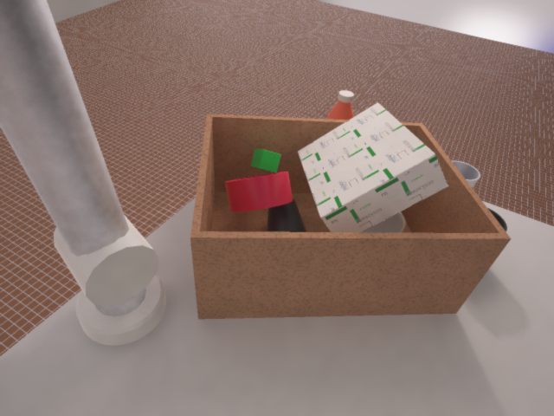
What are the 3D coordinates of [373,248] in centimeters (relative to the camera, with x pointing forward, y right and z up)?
(45.5, 12.0, -5.0)

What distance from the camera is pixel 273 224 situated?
23.55 inches

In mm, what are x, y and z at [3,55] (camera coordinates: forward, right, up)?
(252, -189, 105)

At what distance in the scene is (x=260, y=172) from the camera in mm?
722

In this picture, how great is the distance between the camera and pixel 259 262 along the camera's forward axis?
0.455 m

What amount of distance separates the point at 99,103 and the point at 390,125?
217.5 centimetres

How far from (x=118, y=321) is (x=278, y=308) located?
0.215 meters

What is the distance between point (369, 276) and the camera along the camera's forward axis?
1.616 feet

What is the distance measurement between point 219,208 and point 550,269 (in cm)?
62.3

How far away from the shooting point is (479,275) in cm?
51.1

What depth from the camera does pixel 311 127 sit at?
664mm

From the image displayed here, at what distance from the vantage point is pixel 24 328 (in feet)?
3.706

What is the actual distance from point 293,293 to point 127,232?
0.230 meters

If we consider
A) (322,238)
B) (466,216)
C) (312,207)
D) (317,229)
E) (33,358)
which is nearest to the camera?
(322,238)

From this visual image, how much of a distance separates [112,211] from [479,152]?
91.54 inches

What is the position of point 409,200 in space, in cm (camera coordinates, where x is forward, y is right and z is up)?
(47.7, 17.4, 1.0)

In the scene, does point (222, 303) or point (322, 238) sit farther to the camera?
point (222, 303)

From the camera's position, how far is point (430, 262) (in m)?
0.483

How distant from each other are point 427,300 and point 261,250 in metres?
0.277

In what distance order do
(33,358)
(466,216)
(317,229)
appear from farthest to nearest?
(317,229), (466,216), (33,358)

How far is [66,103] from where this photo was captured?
0.297 m

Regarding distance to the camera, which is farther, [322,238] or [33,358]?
[33,358]

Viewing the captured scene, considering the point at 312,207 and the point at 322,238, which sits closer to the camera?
the point at 322,238
